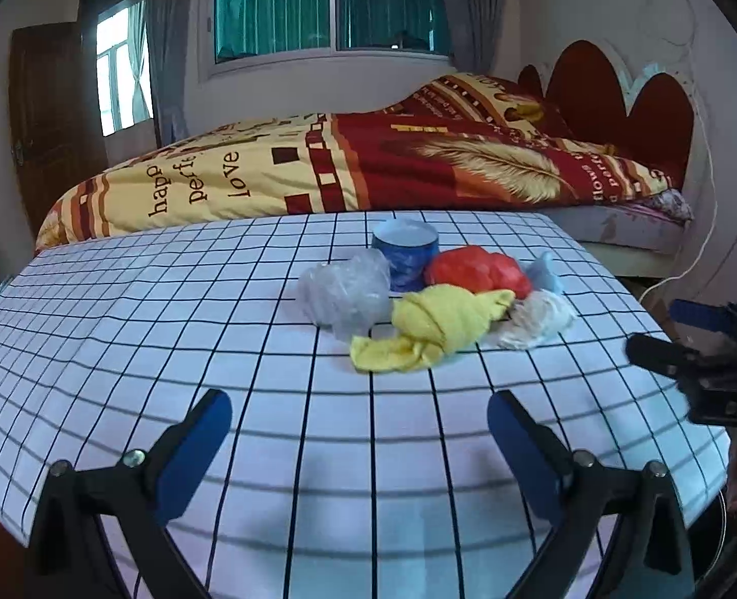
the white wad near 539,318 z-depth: 24 cm
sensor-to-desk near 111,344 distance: 24 cm
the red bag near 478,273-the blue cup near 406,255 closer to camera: the red bag
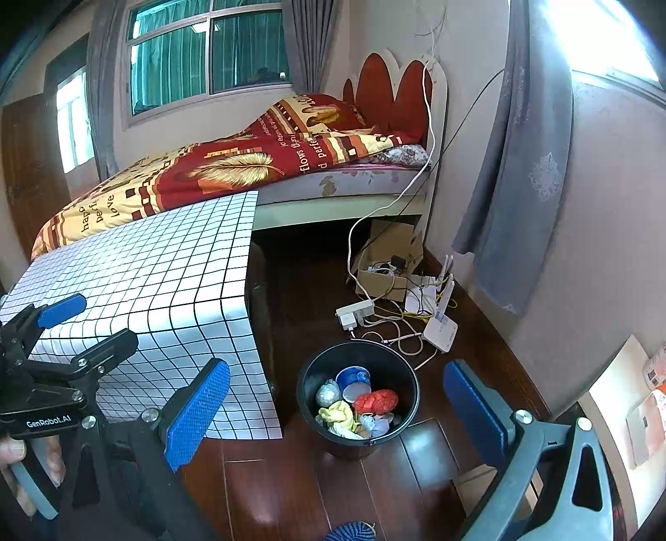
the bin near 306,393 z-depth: 48 cm
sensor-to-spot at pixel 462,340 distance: 83 cm
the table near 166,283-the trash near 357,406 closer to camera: the table
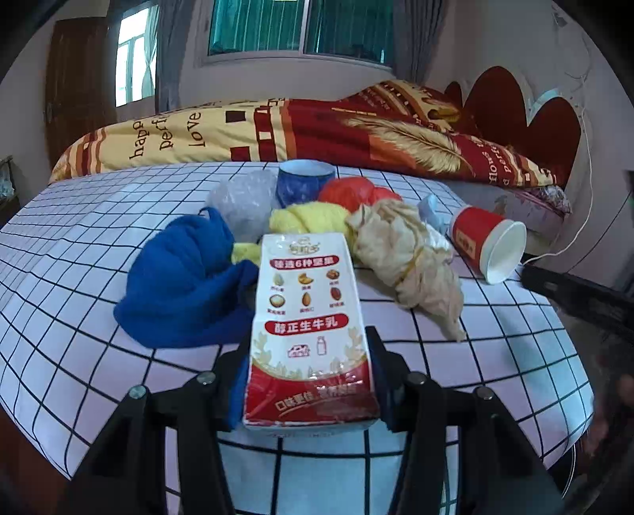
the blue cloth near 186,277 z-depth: 14 cm
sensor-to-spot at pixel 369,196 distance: 20 cm
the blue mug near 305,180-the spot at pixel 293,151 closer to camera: the blue mug near 305,180
